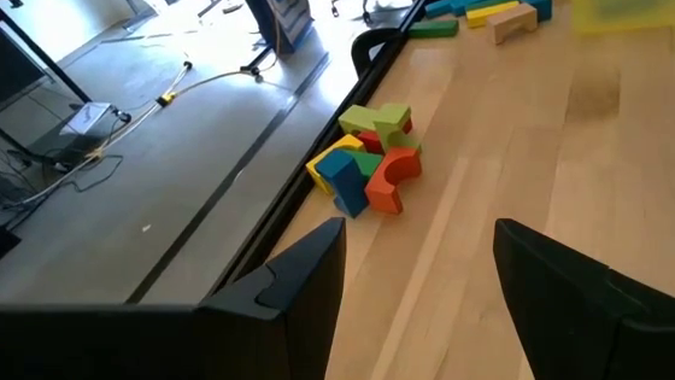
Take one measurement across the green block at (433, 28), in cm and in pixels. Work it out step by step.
Real size ≈ 7.6 cm
Endpoints: (408, 30), (457, 28)
Size in the image = √((457 − 408)² + (30 − 28)²) = 49 px
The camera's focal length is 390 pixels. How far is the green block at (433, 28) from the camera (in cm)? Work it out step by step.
Distance from the camera = focal length × real size / size in the image = 390 × 7.6 / 49 = 60.5 cm
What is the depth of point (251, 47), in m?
3.14
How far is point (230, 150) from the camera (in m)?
2.20
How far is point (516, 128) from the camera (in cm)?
40.6
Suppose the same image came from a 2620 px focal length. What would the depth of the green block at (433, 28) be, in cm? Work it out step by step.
Distance from the camera = focal length × real size / size in the image = 2620 × 7.6 / 49 = 406.4 cm
